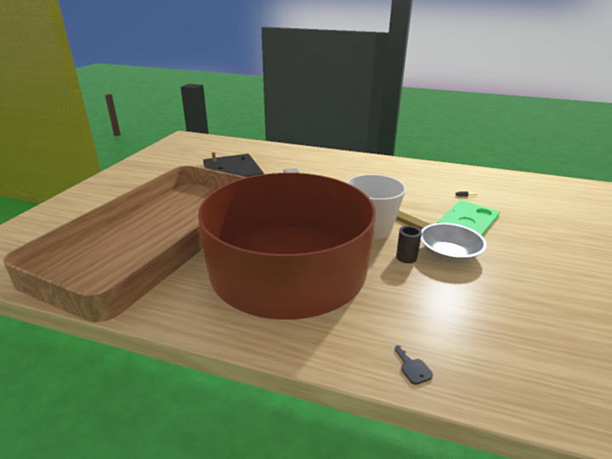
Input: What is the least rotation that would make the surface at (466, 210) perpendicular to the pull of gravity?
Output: 0°
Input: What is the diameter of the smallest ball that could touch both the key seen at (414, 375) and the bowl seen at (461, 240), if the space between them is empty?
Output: 173 mm
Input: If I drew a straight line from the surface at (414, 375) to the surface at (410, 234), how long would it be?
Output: 233 mm
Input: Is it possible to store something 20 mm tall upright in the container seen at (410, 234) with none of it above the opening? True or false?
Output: true
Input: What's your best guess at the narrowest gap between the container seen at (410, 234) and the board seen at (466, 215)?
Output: 99 mm
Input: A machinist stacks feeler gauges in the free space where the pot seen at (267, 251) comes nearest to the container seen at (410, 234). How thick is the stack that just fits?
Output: 44 mm
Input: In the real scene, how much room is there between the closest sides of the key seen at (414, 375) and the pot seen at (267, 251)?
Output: 86 mm
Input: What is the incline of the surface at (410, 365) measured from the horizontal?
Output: 1°
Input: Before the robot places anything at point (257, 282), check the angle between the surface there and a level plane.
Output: 89°
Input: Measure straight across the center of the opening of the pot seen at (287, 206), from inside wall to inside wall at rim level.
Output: 220 mm
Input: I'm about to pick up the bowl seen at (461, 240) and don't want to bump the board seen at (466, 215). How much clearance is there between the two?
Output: 24 mm
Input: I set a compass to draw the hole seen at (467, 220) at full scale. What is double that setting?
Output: 26 mm
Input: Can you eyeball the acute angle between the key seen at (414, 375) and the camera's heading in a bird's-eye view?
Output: 23°
